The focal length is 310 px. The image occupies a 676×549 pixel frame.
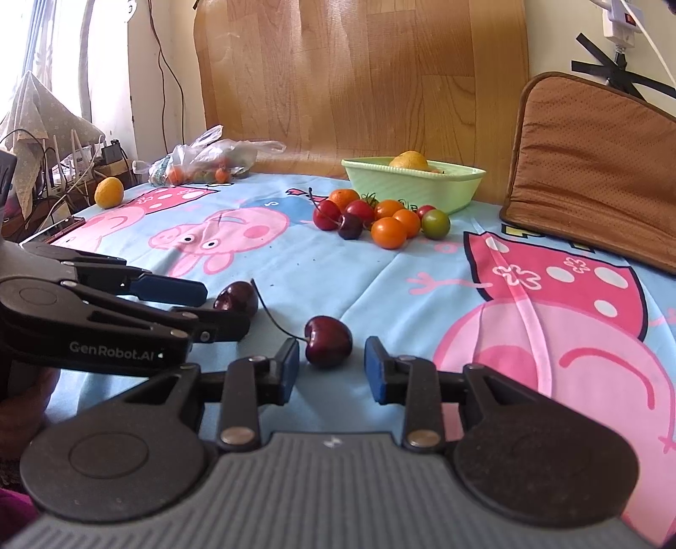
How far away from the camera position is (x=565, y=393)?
120 mm

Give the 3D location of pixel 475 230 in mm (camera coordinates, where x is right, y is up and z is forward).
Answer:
(156, 42, 310)

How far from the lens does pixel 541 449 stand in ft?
0.14

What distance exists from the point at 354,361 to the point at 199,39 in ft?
2.82

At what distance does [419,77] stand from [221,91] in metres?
0.49

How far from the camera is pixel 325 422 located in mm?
127

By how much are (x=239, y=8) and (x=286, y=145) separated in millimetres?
368

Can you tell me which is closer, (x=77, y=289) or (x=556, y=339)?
(x=77, y=289)

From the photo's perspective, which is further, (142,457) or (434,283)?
(434,283)

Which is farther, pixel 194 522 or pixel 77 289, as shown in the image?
pixel 77 289

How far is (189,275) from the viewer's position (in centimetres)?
24.9

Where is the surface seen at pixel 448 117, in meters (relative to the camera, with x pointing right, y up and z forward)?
(0.195, 0.249, 0.446)

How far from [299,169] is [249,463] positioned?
61.4 centimetres

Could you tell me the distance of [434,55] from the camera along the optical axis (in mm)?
389

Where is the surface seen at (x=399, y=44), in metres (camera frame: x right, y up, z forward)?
(0.114, 0.367, 0.407)

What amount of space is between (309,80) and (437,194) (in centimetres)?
38.1

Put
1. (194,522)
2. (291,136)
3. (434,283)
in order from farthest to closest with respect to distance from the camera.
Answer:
1. (291,136)
2. (434,283)
3. (194,522)

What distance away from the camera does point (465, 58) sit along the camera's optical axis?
36.9 cm

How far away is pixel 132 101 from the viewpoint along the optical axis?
651 millimetres

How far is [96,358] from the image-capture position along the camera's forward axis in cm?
8.5

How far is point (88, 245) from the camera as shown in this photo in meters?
0.33

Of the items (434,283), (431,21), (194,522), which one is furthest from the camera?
(431,21)

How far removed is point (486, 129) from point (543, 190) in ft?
0.43
